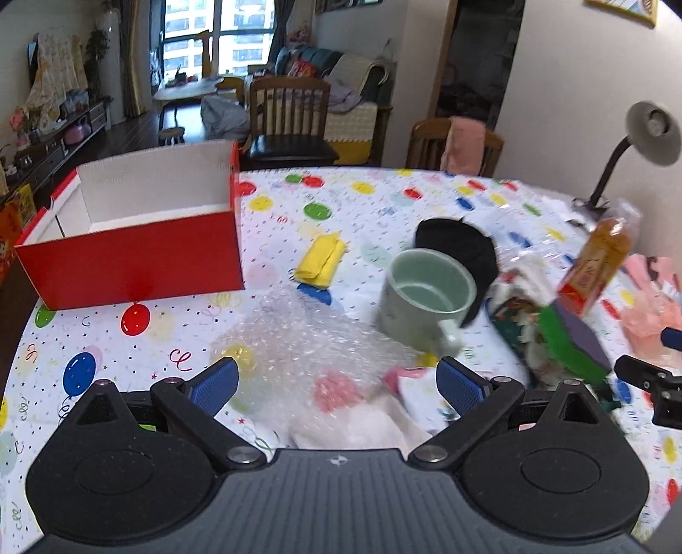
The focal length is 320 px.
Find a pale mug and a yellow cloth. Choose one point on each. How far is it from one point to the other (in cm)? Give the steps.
Pale mug: at (429, 291), depth ≈ 33.9 cm
Yellow cloth: at (316, 270), depth ≈ 36.2 cm
Difference across the image ≈ 12.7 cm
Depth difference = 36.2 - 33.9 = 2.3 cm
Straight-line distance = √(difference across the image² + depth difference²) = √(12.7² + 2.3²) = 12.9 cm
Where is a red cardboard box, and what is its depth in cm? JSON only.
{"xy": [148, 223], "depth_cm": 25.6}
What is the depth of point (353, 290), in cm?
37.2
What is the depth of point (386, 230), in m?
0.470
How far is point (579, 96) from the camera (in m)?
0.671
